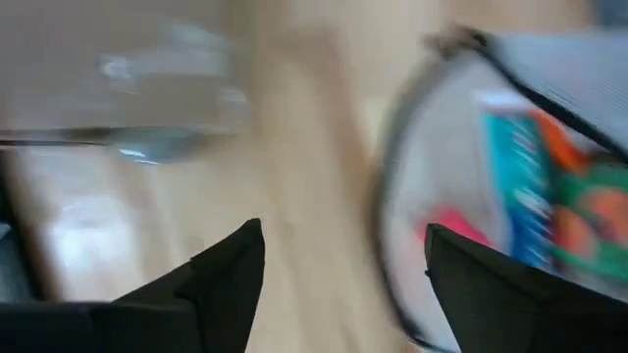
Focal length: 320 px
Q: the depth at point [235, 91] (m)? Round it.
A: 0.27 metres from the camera.
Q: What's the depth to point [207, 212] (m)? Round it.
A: I'd say 0.28 metres.
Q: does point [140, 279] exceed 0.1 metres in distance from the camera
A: yes
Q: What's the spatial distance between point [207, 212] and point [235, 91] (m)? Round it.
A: Looks like 0.11 metres.
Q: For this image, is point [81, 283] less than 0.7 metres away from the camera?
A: yes
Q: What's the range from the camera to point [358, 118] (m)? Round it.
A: Around 0.26 metres.
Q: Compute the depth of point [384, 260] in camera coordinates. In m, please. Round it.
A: Around 0.26 metres.
